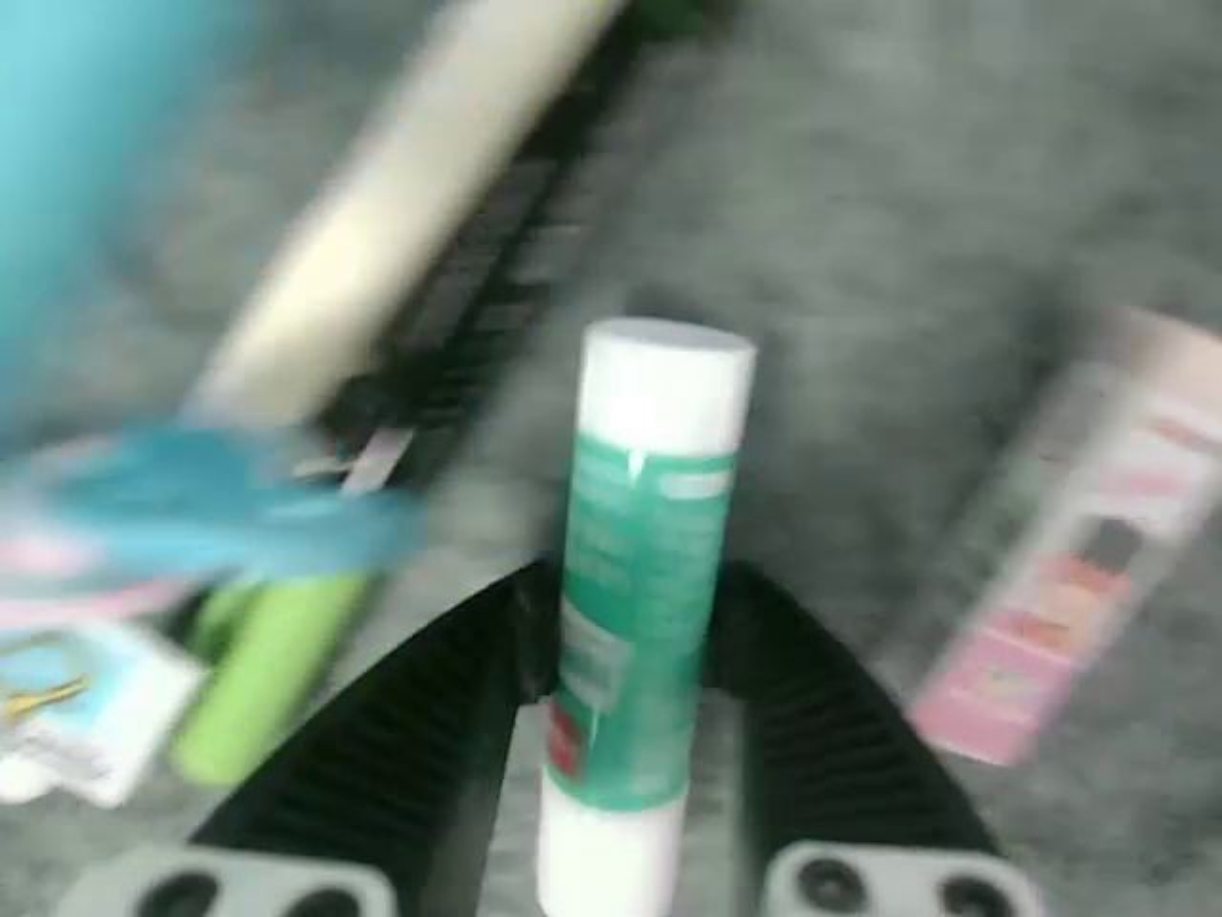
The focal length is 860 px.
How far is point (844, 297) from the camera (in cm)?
10.6
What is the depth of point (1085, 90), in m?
0.099
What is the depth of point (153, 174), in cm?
10.0
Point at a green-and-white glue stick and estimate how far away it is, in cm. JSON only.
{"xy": [652, 461], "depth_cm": 9.8}
